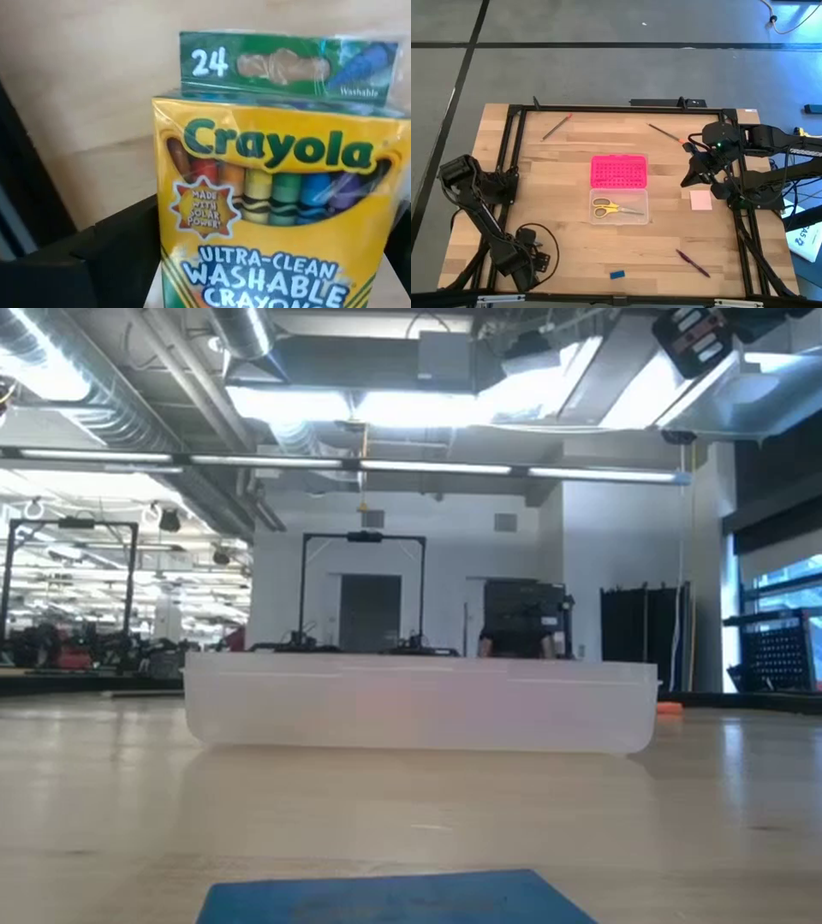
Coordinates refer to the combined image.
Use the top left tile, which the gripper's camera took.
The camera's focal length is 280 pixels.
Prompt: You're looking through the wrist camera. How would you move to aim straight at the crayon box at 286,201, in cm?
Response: 0.2 centimeters right, 2.0 centimeters up

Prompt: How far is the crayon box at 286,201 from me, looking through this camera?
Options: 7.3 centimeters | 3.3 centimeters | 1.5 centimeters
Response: 7.3 centimeters

